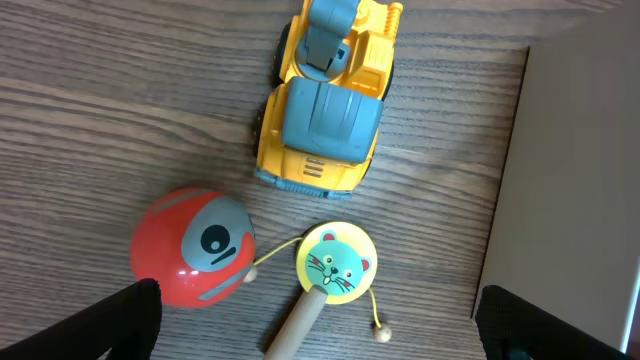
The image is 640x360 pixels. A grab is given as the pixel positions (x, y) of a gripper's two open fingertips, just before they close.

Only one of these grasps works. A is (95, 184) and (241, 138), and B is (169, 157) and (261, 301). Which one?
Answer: B

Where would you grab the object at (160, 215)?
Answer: [[143, 185], [259, 288]]

